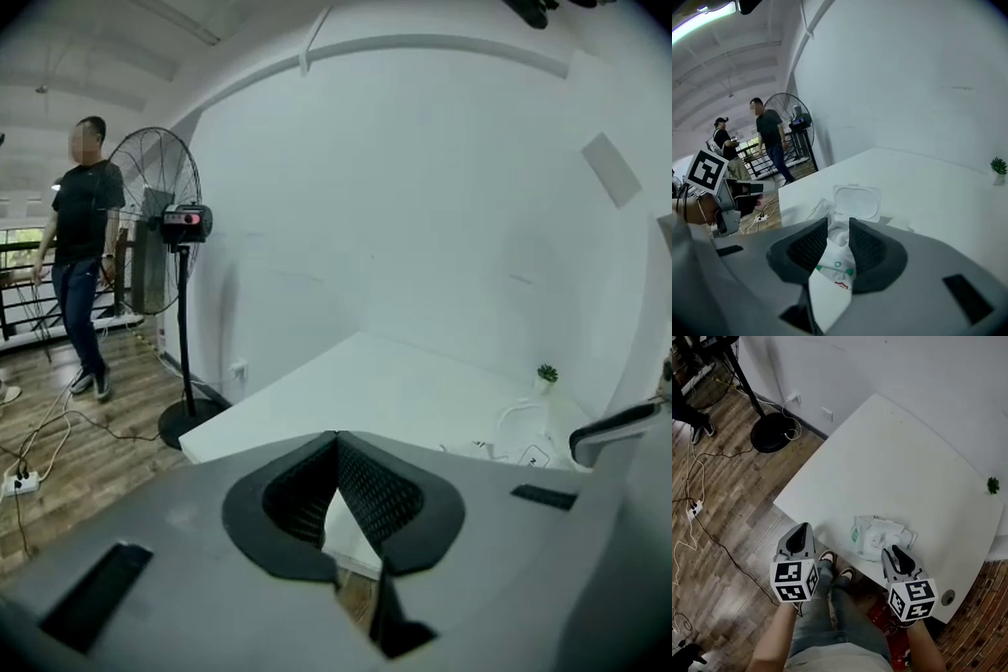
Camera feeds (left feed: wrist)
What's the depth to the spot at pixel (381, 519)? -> around 0.067 metres
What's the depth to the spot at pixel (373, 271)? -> around 0.622 metres
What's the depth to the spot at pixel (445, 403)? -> around 0.311 metres
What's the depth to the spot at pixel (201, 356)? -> around 1.091 metres
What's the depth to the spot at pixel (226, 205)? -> around 0.822 metres
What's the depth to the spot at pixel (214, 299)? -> around 0.950 metres
